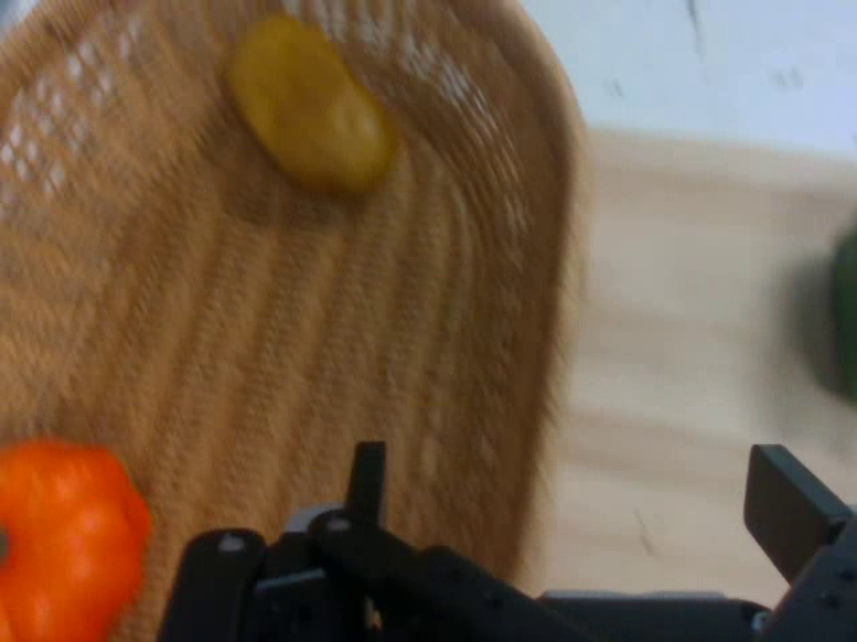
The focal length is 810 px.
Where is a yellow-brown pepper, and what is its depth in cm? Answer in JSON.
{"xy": [311, 107], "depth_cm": 34.3}
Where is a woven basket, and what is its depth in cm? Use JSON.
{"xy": [269, 336], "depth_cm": 36.9}
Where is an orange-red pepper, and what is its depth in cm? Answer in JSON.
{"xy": [66, 537], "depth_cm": 29.8}
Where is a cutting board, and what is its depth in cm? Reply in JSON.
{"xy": [696, 388], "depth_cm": 35.3}
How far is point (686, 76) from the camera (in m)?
0.421
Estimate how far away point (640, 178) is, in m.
0.393
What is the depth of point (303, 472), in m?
0.346
